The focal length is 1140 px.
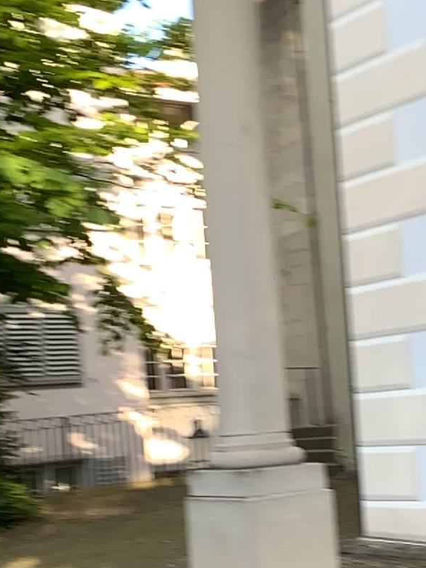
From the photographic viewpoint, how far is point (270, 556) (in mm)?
4207

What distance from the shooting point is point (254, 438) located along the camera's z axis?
4363 millimetres

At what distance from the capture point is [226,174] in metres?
4.52

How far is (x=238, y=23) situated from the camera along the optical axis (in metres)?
4.54

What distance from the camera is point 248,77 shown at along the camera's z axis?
180 inches

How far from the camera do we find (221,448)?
437cm

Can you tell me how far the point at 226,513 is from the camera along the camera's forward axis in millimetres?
4215

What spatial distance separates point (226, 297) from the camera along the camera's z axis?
4.48 metres

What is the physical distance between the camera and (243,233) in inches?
176
